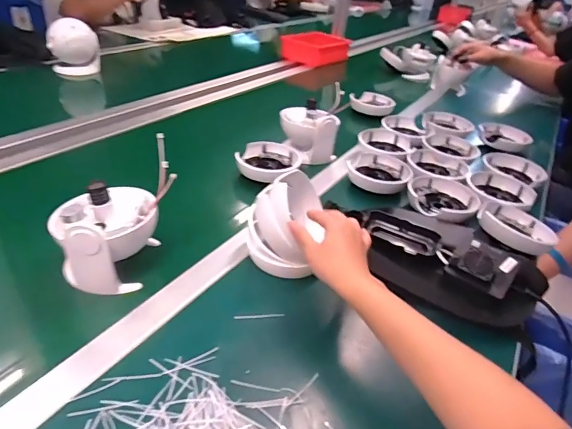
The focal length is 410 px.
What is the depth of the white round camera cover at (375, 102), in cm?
112.8
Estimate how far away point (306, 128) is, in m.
0.79
